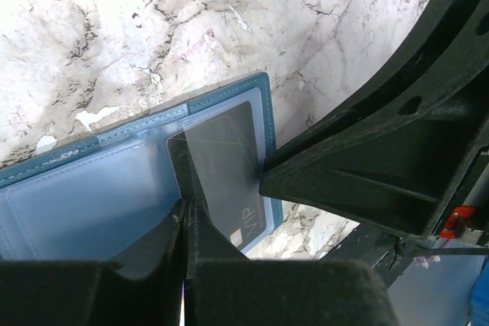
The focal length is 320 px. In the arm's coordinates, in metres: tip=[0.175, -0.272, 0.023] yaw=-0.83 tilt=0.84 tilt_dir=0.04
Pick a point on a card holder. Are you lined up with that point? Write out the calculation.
Card holder: at (73, 202)
Spot straight below the gripper: (176, 199)
Gap right in the picture ≈ -0.048 m
Gap up in the picture ≈ 0.010 m
Picture right, in the arm's axes = (cos(yaw), sin(yaw)) = (cos(-0.83), sin(-0.83)) = (0.675, -0.738)
Picture up, in the arm's axes = (-sin(yaw), cos(yaw)) = (0.738, 0.675)
Move = gap right × picture right + gap up × picture up = -0.048 × (0.675, -0.738) + 0.010 × (0.738, 0.675) = (-0.025, 0.042) m
Goal = tip + move = (0.175, -0.272) + (-0.025, 0.042) = (0.150, -0.230) m
Distance to move = √((-0.025)² + 0.042²) = 0.049 m
Lined up (within 0.02 m)? 0.049 ≥ 0.02, so no
